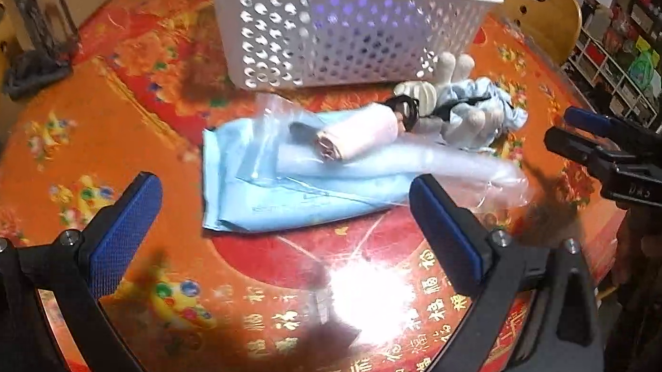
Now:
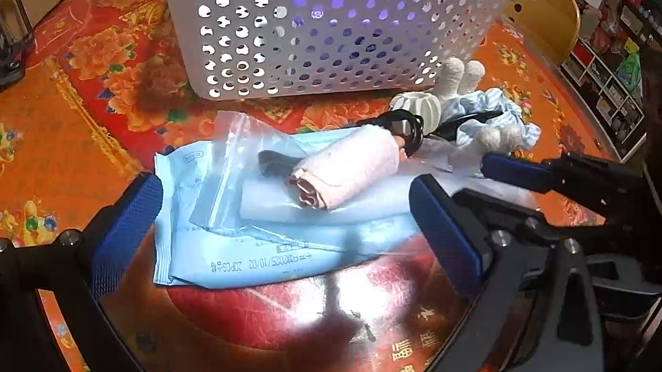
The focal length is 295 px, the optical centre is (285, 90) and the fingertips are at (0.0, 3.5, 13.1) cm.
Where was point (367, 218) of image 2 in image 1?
[374, 174]
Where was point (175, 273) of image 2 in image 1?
[223, 218]
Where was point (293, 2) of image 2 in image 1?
[314, 9]
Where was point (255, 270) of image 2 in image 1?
[287, 213]
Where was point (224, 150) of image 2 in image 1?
[261, 123]
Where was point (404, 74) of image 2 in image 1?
[406, 67]
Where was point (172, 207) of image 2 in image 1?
[219, 169]
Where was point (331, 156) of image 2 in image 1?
[345, 120]
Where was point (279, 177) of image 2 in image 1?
[305, 142]
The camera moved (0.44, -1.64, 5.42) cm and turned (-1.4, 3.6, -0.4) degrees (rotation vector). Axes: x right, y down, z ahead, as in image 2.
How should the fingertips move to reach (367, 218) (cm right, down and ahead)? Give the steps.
Same point in image 1: (374, 174)
Lens distortion: too large to triangulate
Depth by eye ~ 15.4 cm
Right of the camera ~ 4.8 cm
Down from the camera ~ 7.4 cm
From the fingertips = (right, down, depth) - fingertips = (4.8, 7.4, 15.4) - (0.0, 3.5, 13.1) = (4.8, 3.9, 2.3) cm
Between the fingers? no
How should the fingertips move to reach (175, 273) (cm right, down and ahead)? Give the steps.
Same point in image 1: (223, 218)
Lens distortion: too large to triangulate
Depth by eye ~ 12.5 cm
Right of the camera ~ -5.8 cm
Down from the camera ~ 9.7 cm
From the fingertips = (right, down, depth) - fingertips = (-5.8, 9.7, 12.5) - (0.0, 3.5, 13.1) = (-5.8, 6.2, -0.6) cm
Between the fingers? no
